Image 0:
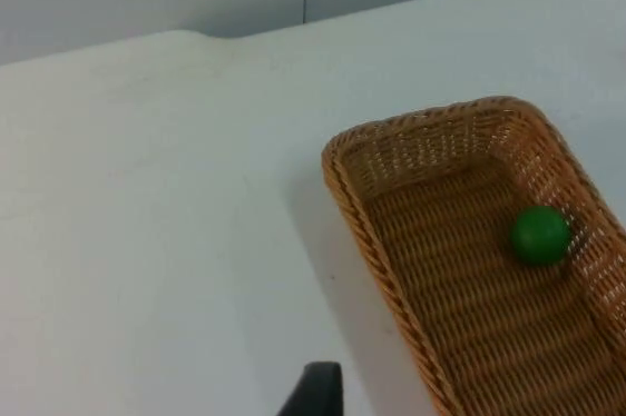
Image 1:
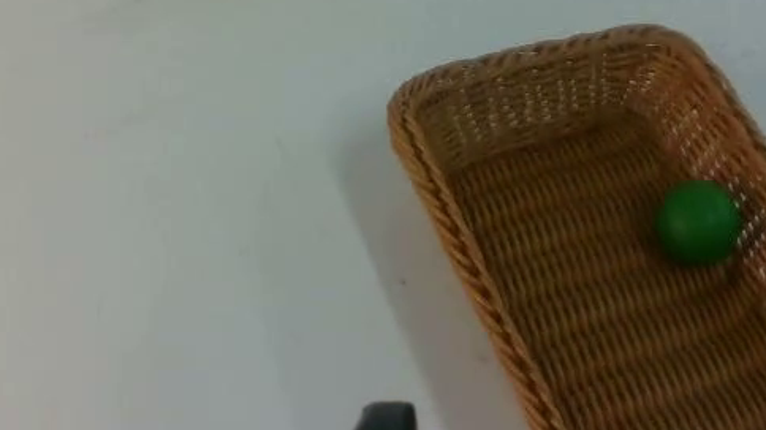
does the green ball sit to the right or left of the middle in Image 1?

right

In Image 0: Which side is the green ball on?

right

